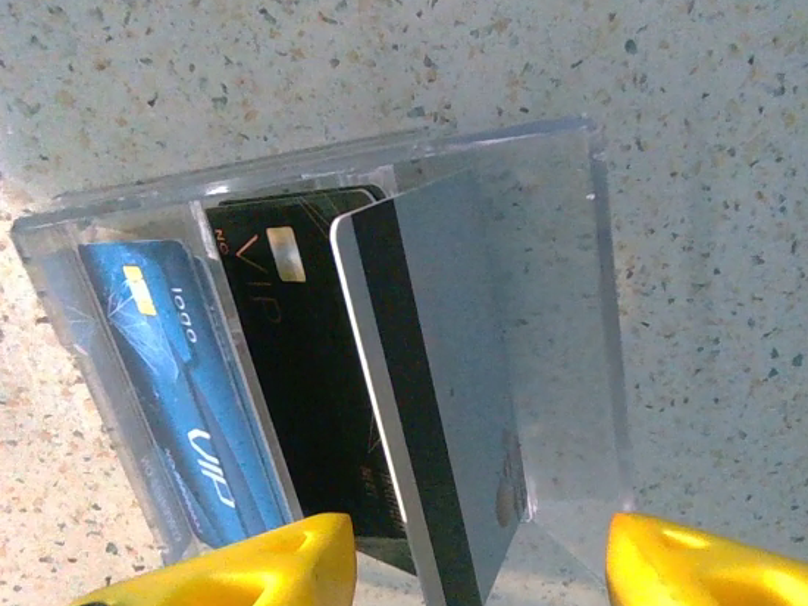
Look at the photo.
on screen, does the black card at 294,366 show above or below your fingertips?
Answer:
above
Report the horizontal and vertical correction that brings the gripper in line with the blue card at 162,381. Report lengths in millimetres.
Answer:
74 left, then 2 up
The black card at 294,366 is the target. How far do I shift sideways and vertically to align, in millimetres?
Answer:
39 left, then 11 up
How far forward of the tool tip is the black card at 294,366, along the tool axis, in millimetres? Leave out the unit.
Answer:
38
